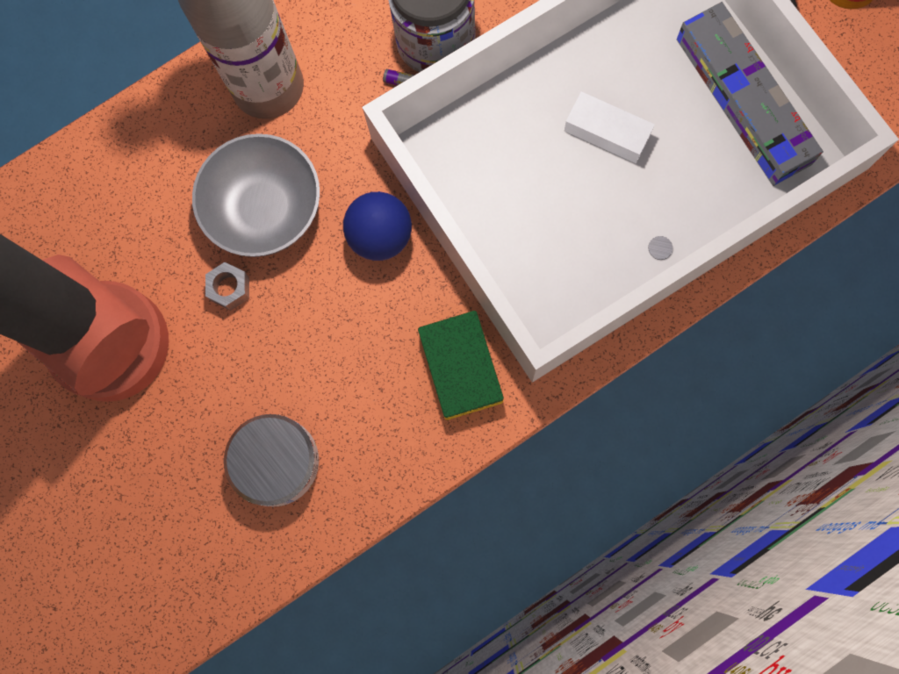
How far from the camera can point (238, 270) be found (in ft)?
3.199

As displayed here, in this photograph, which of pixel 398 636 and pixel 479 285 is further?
pixel 398 636

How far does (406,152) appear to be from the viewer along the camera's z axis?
935 mm

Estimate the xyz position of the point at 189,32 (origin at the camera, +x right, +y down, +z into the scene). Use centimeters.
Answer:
(-50.4, -59.1, 192.9)

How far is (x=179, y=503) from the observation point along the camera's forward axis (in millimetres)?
953

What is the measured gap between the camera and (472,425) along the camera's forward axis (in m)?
0.957

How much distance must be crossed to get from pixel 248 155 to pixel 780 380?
43.97 inches

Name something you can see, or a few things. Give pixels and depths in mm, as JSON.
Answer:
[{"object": "nut", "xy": [223, 274], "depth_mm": 982}, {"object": "block", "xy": [608, 127], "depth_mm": 983}]

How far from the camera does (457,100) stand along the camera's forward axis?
1021 mm

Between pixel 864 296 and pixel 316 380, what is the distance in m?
1.193

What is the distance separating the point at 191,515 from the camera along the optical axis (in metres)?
0.950

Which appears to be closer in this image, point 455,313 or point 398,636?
point 455,313

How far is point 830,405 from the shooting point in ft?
5.089

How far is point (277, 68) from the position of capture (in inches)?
37.28

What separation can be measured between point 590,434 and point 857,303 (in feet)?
1.752

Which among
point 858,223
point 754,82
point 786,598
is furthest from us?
point 858,223

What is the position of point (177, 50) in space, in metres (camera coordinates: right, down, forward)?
(-0.524, -0.553, 1.922)

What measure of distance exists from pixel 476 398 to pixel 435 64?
0.321 meters
